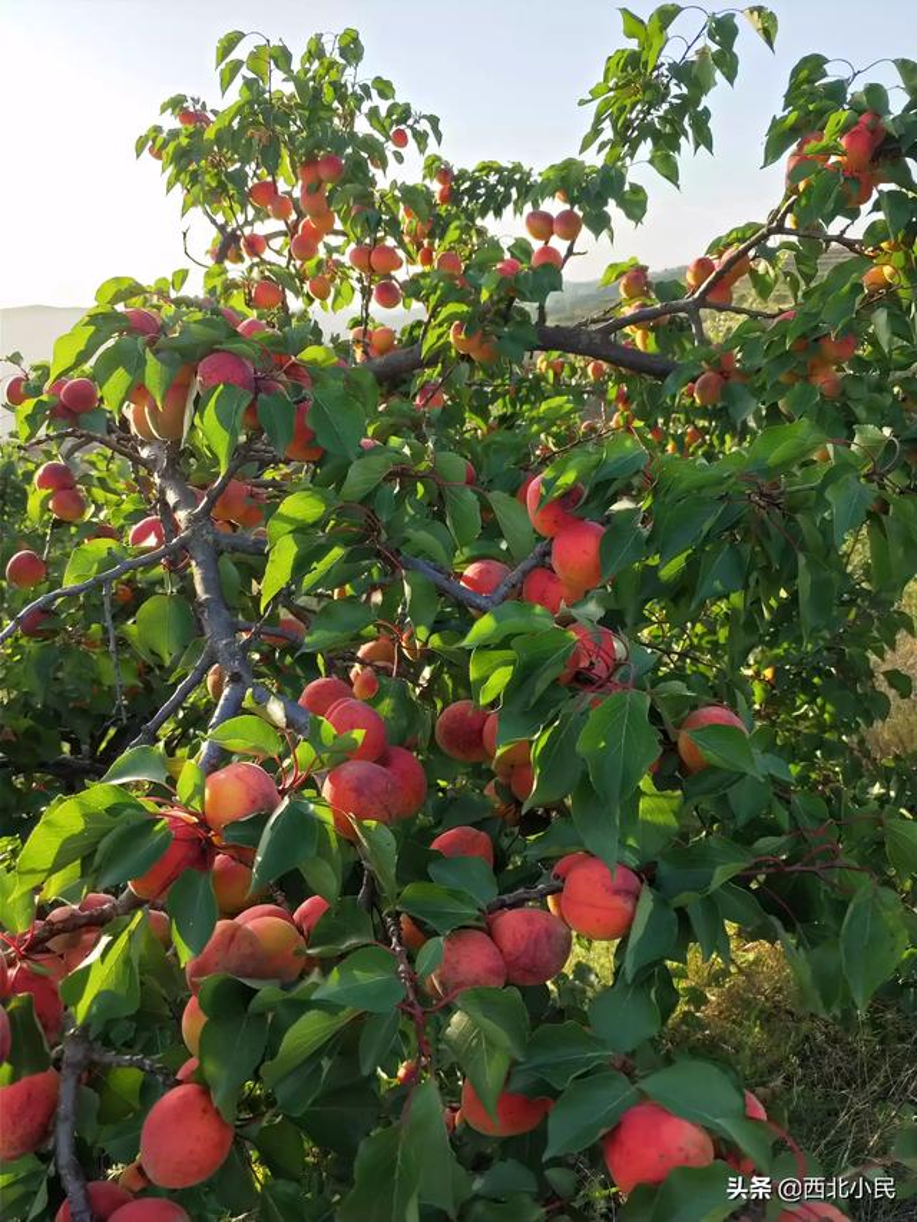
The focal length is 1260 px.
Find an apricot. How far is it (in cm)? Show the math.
Pixel: (652, 1146)
Edge pixels: (603, 1153), (708, 1136)
Apparent size = √((708 − 603)² + (1153 − 1136)²) = 106 px
Real size ≈ 4.7 cm
Distance = focal length × real size / apparent size = 1260 × 4.7 / 106 = 55.9 cm
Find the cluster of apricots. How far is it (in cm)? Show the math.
Pixel: (847, 164)
Edge pixels: (787, 174), (881, 148)
Apparent size = √((881 − 787)² + (174 − 148)²) = 98 px
Real size ≈ 10.3 cm
Distance = focal length × real size / apparent size = 1260 × 10.3 / 98 = 132.4 cm
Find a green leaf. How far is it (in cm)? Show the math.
Pixel: (871, 940)
Edge pixels: (860, 1009), (881, 887)
Apparent size = √((881 − 860)² + (1009 − 887)²) = 124 px
Real size ≈ 6.1 cm
Distance = focal length × real size / apparent size = 1260 × 6.1 / 124 = 62.0 cm
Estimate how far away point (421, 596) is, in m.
0.770
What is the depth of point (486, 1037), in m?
0.569
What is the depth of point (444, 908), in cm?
62.6
